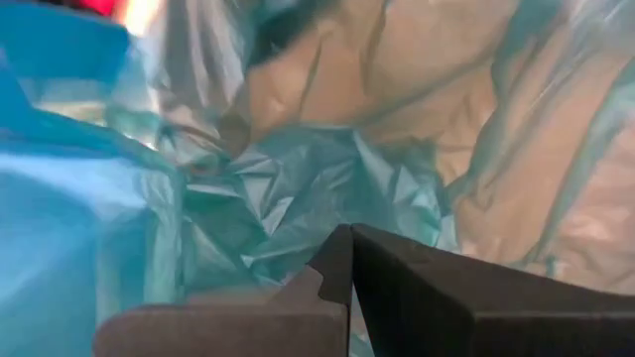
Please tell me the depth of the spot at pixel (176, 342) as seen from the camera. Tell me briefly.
Its depth is about 3.7 centimeters.
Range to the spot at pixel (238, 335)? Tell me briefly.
3.5 centimeters.
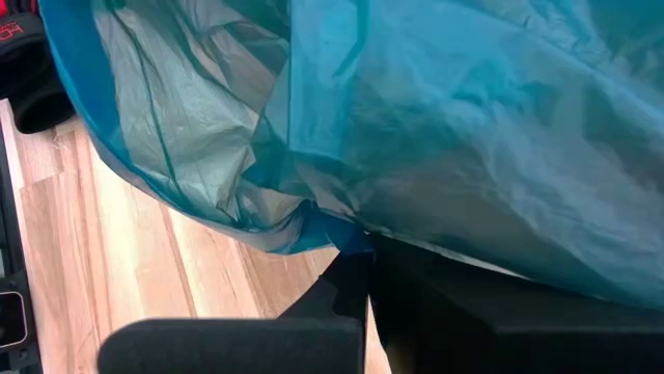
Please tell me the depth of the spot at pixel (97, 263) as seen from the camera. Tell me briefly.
Its depth is about 29.7 centimeters.
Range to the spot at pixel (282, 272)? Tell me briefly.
28.2 centimeters.
